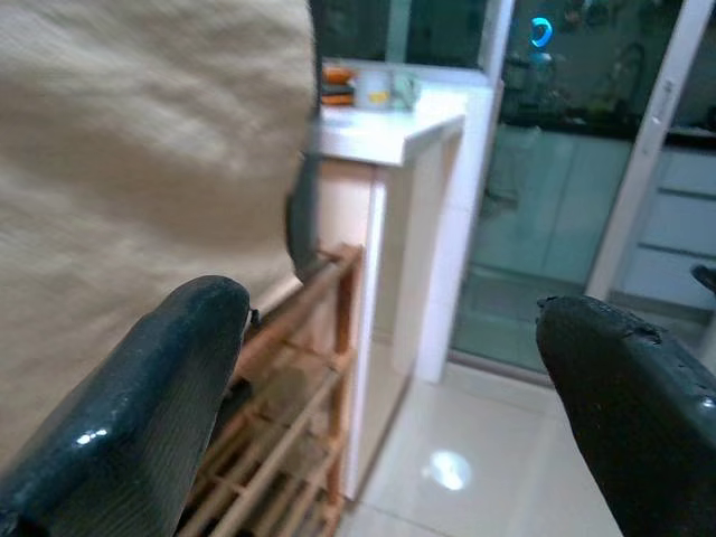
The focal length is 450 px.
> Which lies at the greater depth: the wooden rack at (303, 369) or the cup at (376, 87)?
cup
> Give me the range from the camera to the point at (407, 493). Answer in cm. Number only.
95.4
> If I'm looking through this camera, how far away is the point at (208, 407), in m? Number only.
0.083
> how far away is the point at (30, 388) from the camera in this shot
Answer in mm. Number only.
225
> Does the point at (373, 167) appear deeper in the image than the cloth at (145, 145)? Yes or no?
Yes
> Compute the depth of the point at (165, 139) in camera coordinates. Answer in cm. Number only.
26.5
